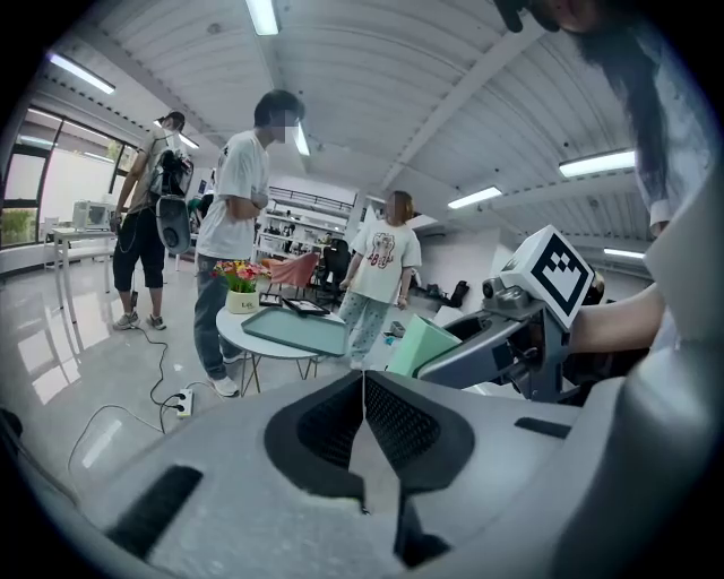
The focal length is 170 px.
Query: whether the spot at pixel (470, 277) is farther from the viewer than the spot at pixel (483, 174)
a. No
b. Yes
Result: b
Query: How far off is the spot at pixel (498, 214) from whoever took this picture?
a. 3.0 meters
b. 1.8 meters
Result: a
Query: what is distance of the spot at pixel (492, 252) to the camera
a. 3.9 meters
b. 11.0 meters
c. 18.6 meters
d. 6.5 meters
Result: a
Query: how far the spot at pixel (398, 415) from the spot at pixel (470, 277)
a. 1.0 meters
b. 1.8 meters
c. 5.3 meters
d. 3.1 meters
Result: c
Query: Find the real distance, not the image one, between the spot at pixel (492, 252) and the spot at pixel (453, 155).
a. 5.7 meters
b. 3.0 meters
Result: b
Query: Checking: how far is the spot at pixel (453, 155) from my camera right now?
a. 1.3 meters
b. 2.0 meters
c. 0.8 meters
Result: b
